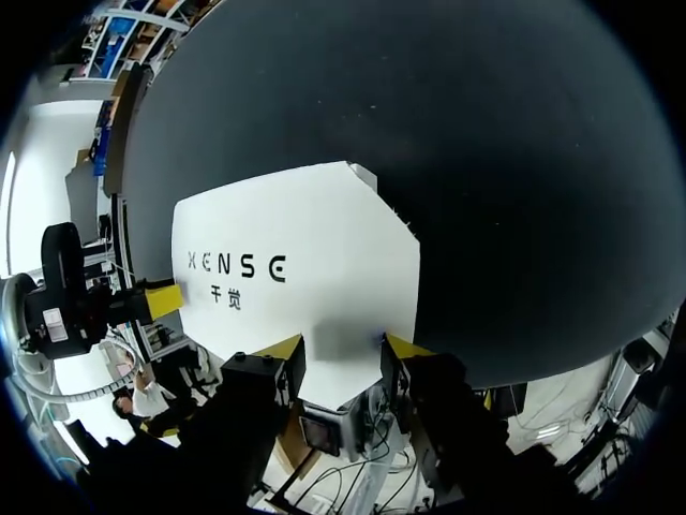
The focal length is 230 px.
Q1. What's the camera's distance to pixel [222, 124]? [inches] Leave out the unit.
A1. 7.6

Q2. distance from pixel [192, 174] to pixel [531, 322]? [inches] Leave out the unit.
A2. 14.7

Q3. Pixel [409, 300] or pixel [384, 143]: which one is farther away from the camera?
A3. pixel [384, 143]

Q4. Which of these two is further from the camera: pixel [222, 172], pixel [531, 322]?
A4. pixel [222, 172]

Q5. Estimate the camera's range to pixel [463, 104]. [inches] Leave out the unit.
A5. 4.2

